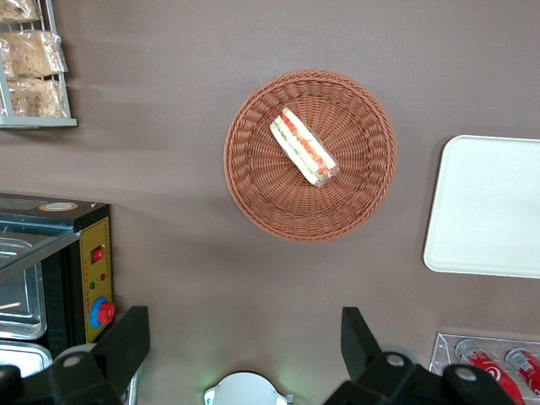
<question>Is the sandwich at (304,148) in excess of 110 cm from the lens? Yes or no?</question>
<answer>no</answer>
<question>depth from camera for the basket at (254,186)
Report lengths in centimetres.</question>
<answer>61.0 cm</answer>
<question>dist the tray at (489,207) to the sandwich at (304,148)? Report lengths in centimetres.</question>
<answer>38.8 cm</answer>
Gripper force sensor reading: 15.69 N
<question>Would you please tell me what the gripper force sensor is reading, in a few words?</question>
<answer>It reads 15.69 N</answer>
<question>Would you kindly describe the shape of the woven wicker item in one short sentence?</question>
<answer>The woven wicker item is round.</answer>
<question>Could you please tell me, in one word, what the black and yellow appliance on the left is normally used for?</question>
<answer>Heating</answer>
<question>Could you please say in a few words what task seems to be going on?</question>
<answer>Handling or preparing food</answer>
